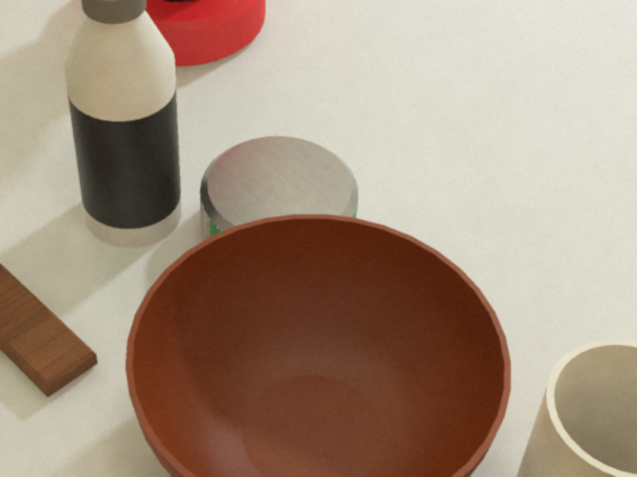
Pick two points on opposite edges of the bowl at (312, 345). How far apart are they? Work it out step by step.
Real span ≈ 16.6 cm
Opposite edges: (126, 345), (507, 345)
Span in pixels = 507 - 126 = 381 px
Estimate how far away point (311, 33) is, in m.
0.770
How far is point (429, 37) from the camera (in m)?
0.774
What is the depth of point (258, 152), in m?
0.638
